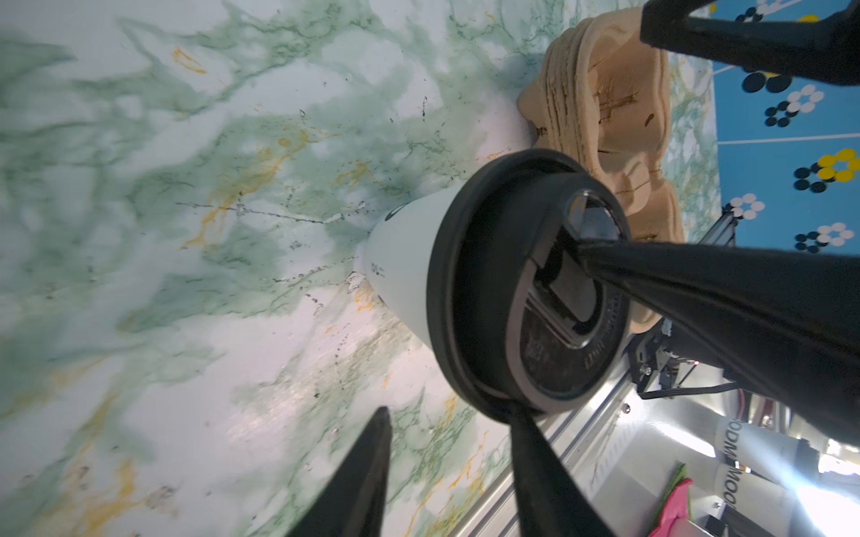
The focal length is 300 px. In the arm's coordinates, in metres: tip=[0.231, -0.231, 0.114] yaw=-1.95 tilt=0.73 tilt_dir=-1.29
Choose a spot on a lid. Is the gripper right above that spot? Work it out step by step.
Lid: pixel (470, 279)
Spot straight below the gripper: (345, 337)
Gap right in the image ≈ 0.005 m
Gap up in the image ≈ 0.043 m
Image right, in the arm's axes = (cos(yaw), sin(yaw)) = (cos(-1.95), sin(-1.95)) = (-0.370, -0.929)
Image up, in the arm's axes = (-sin(yaw), cos(yaw)) = (0.929, -0.370)
Move = gap right * image right + gap up * image up = 0.005 * (-0.370, -0.929) + 0.043 * (0.929, -0.370) = (0.038, -0.021) m
New position = tip + move = (0.231, -0.231) + (0.038, -0.021) = (0.269, -0.252) m
Distance to move = sqrt(0.038^2 + (-0.021)^2) = 0.043 m
Lined up (within 0.02 m)? 0.043 >= 0.02, so no
